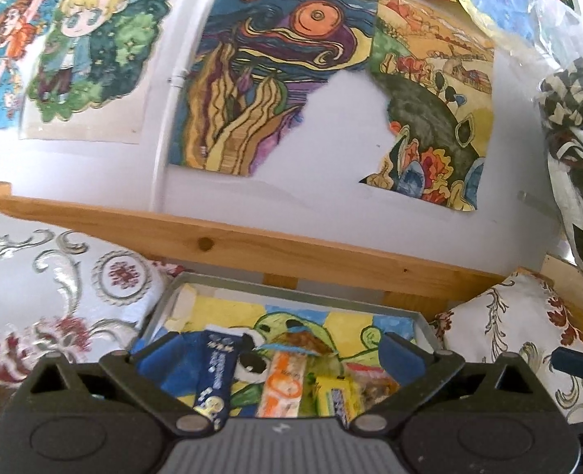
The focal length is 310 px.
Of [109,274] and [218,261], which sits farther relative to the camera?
[218,261]

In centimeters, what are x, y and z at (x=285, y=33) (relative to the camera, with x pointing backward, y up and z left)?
(-38.6, 31.0, 0.7)

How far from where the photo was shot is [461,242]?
50.0cm

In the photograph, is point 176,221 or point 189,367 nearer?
point 189,367

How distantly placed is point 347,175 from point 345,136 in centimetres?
5.9

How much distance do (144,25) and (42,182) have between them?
309mm

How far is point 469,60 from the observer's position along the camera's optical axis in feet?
1.384

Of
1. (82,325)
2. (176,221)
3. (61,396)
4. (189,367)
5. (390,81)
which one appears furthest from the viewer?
(390,81)

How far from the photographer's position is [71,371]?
0.065 meters

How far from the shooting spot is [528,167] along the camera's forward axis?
483mm

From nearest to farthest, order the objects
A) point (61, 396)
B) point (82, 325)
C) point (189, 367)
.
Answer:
point (61, 396) < point (82, 325) < point (189, 367)

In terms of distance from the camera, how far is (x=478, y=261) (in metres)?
0.514

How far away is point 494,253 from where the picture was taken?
1.691 feet

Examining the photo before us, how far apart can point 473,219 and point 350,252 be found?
0.281 meters

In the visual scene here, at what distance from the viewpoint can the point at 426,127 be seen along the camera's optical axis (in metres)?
0.444

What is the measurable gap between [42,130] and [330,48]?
489 mm

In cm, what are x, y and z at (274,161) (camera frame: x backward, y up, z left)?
(-43.3, 11.0, 2.5)

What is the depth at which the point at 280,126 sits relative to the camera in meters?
0.422

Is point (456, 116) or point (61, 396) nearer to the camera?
point (61, 396)

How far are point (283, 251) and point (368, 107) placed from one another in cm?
25.6

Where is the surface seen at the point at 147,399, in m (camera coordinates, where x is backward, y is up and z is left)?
(-0.062, -0.040, 0.036)

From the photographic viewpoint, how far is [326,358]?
0.330 meters

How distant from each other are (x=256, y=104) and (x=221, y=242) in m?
0.205
